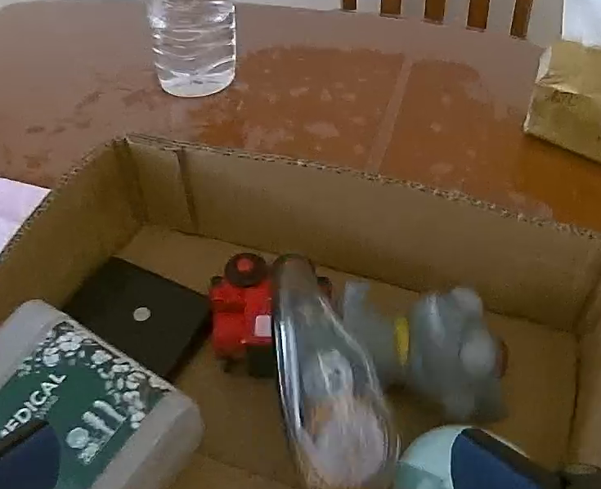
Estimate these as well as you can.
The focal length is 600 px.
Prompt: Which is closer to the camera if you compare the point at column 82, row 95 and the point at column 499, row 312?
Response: point at column 499, row 312

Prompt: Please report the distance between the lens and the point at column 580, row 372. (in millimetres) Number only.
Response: 249

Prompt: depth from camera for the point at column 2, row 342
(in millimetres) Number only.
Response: 211

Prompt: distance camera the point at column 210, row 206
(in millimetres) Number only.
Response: 302

